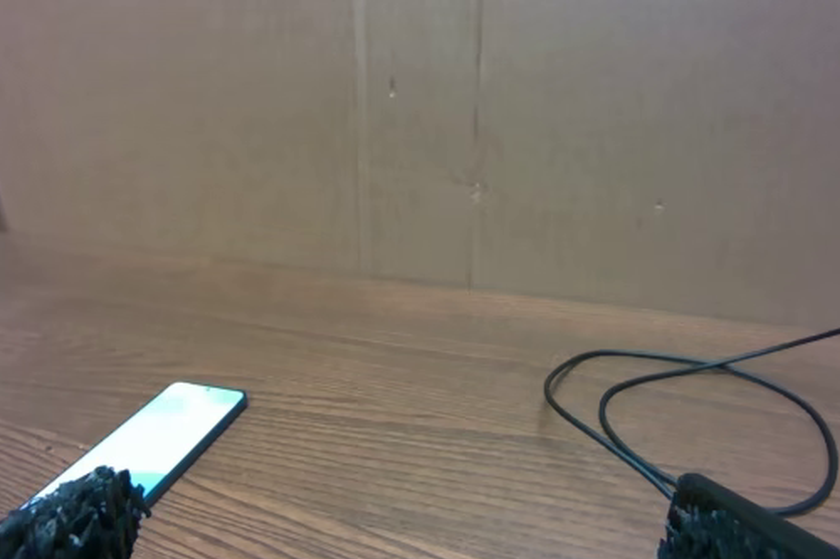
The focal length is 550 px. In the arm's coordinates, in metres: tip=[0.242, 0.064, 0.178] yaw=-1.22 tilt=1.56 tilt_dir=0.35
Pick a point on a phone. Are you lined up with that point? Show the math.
Phone: pixel (160, 442)
Where the gripper would land if it went straight down: below the image
Gap right in the image: about -0.184 m
Gap up in the image: about 0.245 m
Image right, in the arm's axes = (cos(yaw), sin(yaw)) = (cos(-1.22), sin(-1.22)) = (0.344, -0.939)
Image up, in the arm's axes = (-sin(yaw), cos(yaw)) = (0.939, 0.344)
Move = gap right * image right + gap up * image up = -0.184 * (0.344, -0.939) + 0.245 * (0.939, 0.344) = (0.167, 0.257) m
New position = tip + move = (0.242, 0.064) + (0.167, 0.257) = (0.409, 0.321) m
Distance to move = sqrt(0.167^2 + 0.257^2) = 0.306 m
Lined up (within 0.02 m)? 0.306 >= 0.02, so no
